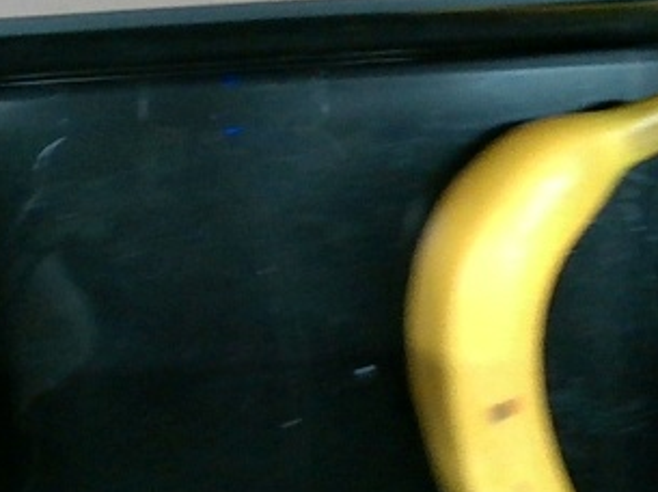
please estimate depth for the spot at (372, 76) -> 277 mm
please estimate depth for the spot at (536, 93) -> 283 mm
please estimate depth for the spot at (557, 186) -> 255 mm
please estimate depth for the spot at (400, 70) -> 277 mm
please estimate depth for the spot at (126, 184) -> 276 mm
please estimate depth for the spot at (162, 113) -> 273 mm
